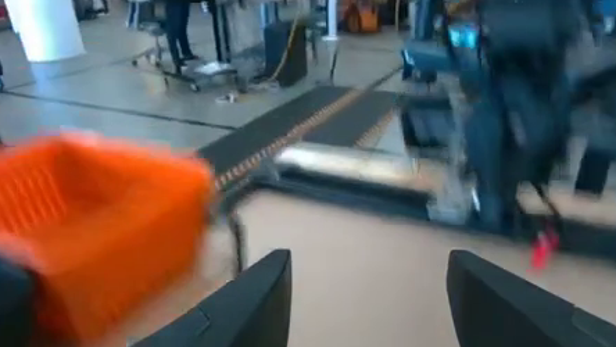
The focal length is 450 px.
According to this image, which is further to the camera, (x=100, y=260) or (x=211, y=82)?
(x=211, y=82)

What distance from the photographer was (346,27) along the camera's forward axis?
5221 millimetres

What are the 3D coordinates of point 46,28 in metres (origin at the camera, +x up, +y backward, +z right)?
(1.523, -4.891, -2.748)

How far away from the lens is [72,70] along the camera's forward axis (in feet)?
16.834

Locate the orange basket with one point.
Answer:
(64, 236)

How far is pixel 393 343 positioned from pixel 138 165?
278 mm

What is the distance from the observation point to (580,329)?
6.3 centimetres

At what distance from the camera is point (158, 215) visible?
0.255 m

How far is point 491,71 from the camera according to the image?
0.361 meters

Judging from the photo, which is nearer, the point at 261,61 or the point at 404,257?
the point at 404,257

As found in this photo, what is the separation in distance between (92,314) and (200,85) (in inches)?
171.90

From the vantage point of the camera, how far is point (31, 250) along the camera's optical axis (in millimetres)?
210

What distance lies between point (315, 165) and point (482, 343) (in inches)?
26.87

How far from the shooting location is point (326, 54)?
5.142 m

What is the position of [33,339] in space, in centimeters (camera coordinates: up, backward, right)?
(-7.8, -21.3, -12.9)

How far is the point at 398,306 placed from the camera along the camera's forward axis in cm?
46.3

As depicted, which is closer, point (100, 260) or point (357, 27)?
point (100, 260)

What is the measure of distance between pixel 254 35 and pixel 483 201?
4.557 m
